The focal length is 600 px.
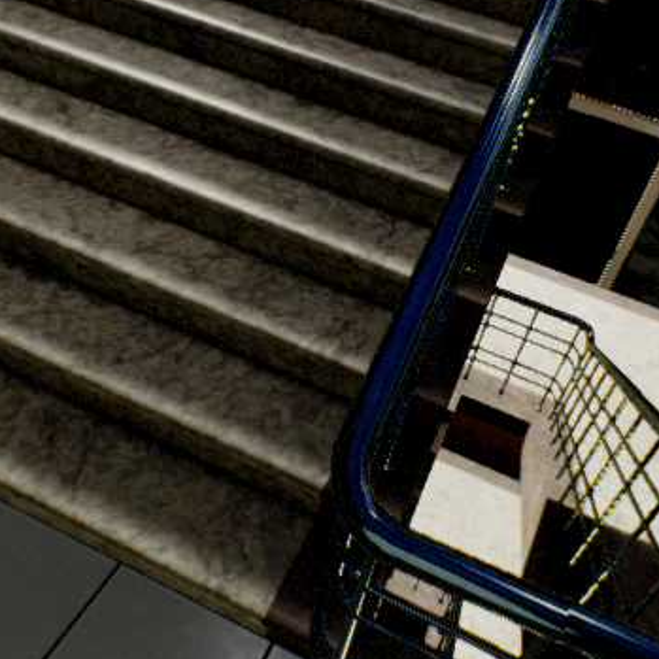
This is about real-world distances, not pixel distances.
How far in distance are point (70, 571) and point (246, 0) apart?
2204mm

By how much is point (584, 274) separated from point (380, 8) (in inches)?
191

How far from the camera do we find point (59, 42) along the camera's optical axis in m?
2.42

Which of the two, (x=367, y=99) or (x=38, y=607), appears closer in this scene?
(x=38, y=607)

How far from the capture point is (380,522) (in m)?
0.98

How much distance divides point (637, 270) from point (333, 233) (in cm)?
512

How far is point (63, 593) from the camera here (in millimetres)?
1846

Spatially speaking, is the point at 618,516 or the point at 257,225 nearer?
the point at 257,225

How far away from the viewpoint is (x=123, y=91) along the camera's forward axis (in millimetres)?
2369

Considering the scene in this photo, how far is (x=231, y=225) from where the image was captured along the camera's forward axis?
214 cm

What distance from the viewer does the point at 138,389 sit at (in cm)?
192

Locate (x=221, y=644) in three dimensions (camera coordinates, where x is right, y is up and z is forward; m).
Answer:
(-0.28, -0.85, 1.78)

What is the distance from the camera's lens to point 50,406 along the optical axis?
2.06 m

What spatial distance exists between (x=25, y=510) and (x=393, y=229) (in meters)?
1.43

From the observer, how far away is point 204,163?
2233 millimetres

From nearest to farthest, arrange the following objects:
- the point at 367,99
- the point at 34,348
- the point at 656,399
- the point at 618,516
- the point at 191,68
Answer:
the point at 34,348 → the point at 367,99 → the point at 191,68 → the point at 618,516 → the point at 656,399

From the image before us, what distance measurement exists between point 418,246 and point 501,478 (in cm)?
722

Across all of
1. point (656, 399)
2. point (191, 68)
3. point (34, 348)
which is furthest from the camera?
point (656, 399)

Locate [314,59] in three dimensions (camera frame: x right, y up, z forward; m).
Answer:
(-0.05, 1.02, 2.21)

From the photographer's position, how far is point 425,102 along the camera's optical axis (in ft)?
6.91

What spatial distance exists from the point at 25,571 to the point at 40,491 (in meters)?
0.22

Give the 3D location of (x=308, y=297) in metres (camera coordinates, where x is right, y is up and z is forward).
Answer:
(-0.06, 0.11, 2.03)

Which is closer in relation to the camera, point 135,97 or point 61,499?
point 61,499
